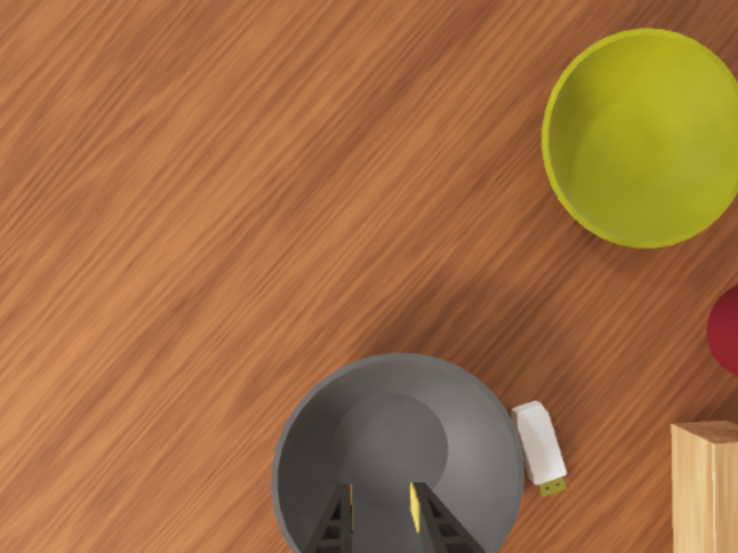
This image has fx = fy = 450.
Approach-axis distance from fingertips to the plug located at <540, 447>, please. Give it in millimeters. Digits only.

84

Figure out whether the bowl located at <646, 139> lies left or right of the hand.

right

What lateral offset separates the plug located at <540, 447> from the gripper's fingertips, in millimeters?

right by 93

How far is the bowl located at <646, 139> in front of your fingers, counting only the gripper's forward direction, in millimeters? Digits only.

89

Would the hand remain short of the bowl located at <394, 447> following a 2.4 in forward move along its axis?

Yes.

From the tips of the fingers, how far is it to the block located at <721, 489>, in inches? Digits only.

7.7

